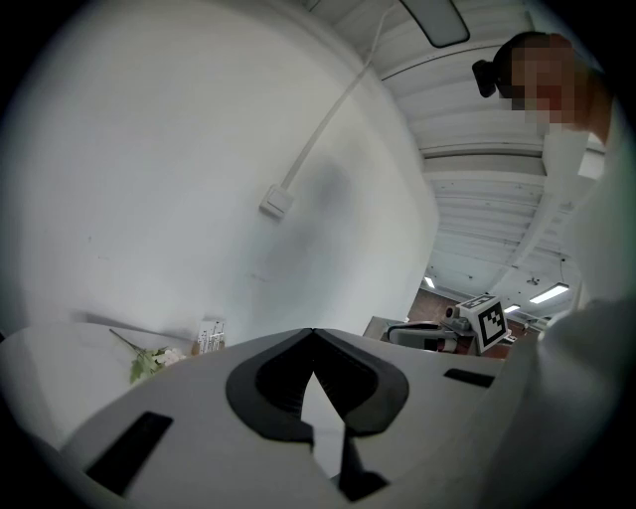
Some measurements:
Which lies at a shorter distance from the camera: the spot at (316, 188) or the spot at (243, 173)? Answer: The spot at (243, 173)
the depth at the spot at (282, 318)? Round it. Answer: Approximately 0.61 m
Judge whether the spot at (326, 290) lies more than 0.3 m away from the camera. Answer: Yes
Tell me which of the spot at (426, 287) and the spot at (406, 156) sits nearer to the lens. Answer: The spot at (406, 156)
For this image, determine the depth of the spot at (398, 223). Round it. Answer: Approximately 1.04 m
